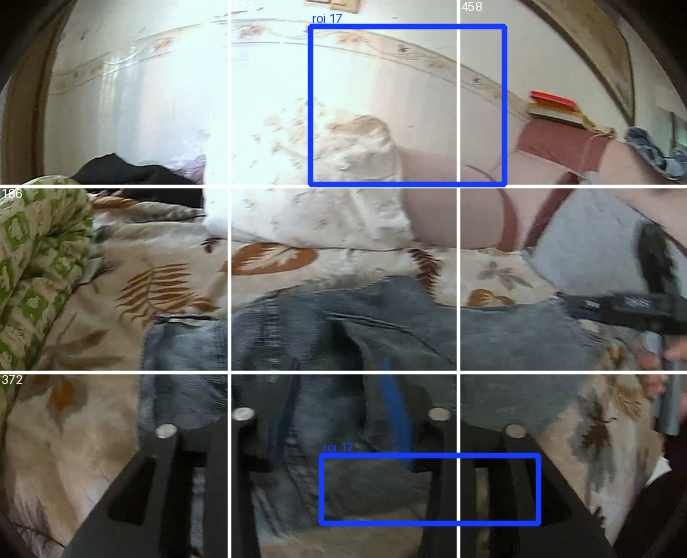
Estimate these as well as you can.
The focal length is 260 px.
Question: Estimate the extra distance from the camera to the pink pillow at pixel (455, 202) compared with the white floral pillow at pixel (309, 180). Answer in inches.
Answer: by 6.9 inches

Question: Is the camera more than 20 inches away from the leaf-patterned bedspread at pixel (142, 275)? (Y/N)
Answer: N

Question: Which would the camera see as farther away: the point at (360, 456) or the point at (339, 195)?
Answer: The point at (339, 195) is further away.

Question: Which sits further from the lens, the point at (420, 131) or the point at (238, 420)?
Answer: The point at (420, 131) is the farther one.

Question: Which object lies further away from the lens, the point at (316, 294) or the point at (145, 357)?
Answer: It would be the point at (316, 294).

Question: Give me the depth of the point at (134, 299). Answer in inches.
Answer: It's 9.8 inches away.

